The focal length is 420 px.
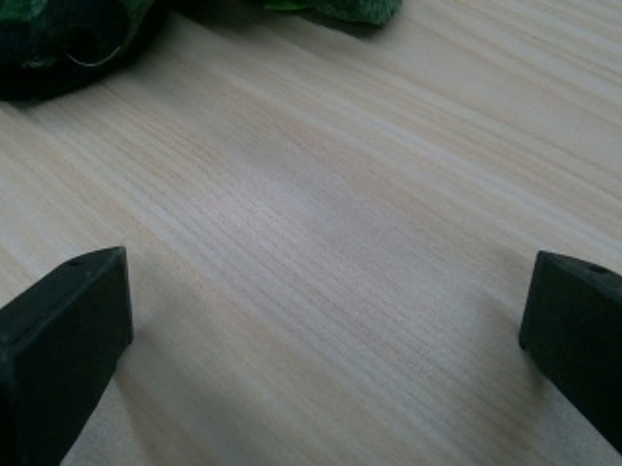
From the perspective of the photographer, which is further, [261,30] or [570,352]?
[261,30]

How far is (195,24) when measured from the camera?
0.15 m

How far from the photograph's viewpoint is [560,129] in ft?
0.44

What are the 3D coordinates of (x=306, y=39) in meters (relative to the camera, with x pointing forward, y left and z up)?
(0.147, 0.002, 0.067)

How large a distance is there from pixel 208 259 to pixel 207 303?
0.039 ft

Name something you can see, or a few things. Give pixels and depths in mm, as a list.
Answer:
- garment (37, 39): 108 mm

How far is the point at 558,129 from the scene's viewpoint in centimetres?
13.4

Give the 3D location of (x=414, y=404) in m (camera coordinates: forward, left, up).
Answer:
(0.095, -0.023, -0.038)

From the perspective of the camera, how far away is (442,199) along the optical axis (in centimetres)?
12.0

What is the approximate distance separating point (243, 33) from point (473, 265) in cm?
10.8

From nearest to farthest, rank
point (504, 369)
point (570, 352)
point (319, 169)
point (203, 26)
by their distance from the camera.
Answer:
point (570, 352) < point (504, 369) < point (319, 169) < point (203, 26)

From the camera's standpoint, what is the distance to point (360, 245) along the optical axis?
112mm

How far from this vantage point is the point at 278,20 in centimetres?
15.1

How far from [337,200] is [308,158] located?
0.65 inches

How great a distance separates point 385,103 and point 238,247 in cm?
6.7

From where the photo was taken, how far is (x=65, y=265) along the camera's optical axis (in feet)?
0.23

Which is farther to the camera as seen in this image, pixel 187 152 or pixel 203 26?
pixel 203 26

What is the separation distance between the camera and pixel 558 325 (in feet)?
0.26
